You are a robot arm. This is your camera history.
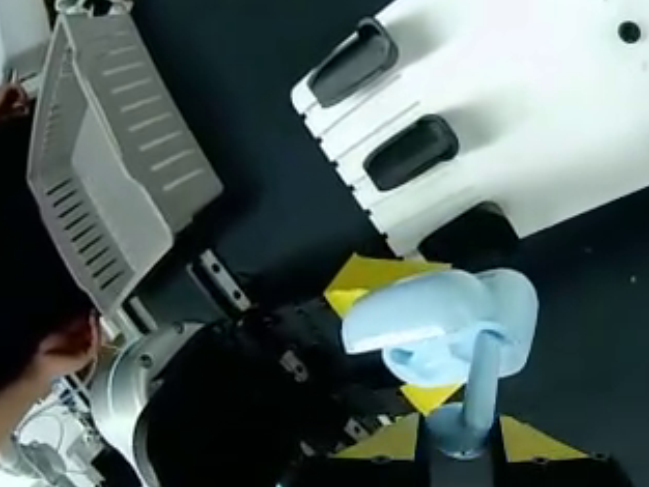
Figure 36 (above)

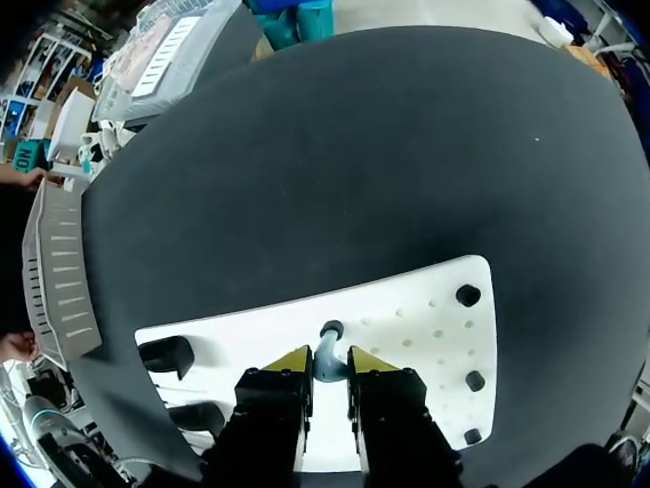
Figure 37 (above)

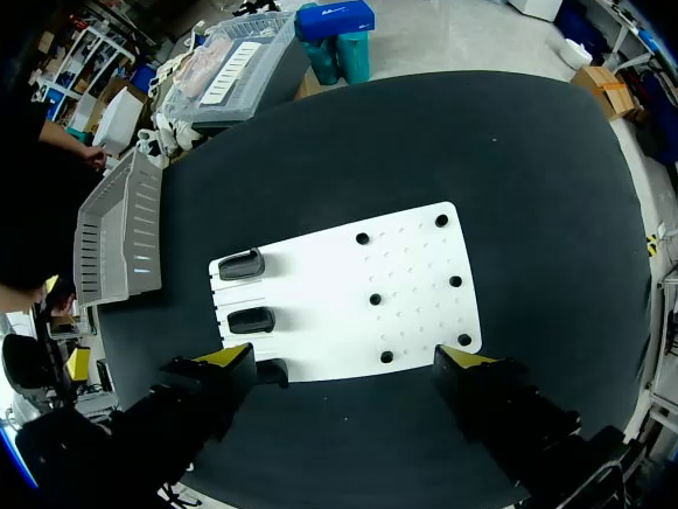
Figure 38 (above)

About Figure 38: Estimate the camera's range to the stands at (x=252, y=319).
The distance between the camera and the stands at (x=252, y=319) comes out to 23.3cm.
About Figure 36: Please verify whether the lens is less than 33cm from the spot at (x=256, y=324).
yep
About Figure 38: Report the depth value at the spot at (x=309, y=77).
The spot at (x=309, y=77) lies at roughly 69.3cm from the camera.
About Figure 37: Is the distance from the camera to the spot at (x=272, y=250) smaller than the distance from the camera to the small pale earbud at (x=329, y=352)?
nope
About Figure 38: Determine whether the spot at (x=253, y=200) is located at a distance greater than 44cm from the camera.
nope
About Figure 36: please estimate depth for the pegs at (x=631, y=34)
Looking through the camera, the pegs at (x=631, y=34) are about 14.7cm away.
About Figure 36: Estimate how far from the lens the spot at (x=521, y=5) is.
The estimated depth of the spot at (x=521, y=5) from the camera is 17.8cm.
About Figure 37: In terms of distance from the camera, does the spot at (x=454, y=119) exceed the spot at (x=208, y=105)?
nope
